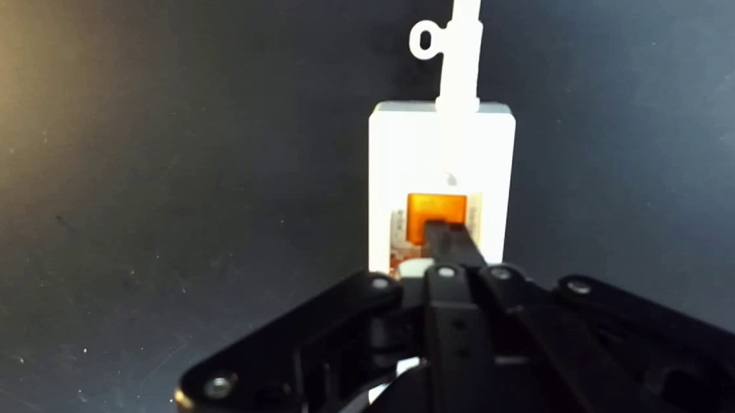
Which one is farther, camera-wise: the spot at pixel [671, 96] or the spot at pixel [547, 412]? The spot at pixel [671, 96].
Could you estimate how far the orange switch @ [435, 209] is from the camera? 17.4 centimeters.
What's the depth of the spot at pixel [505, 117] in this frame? 16.4 centimeters.
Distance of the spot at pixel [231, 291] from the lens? 24.5 centimeters.
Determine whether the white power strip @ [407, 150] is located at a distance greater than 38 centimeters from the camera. No.
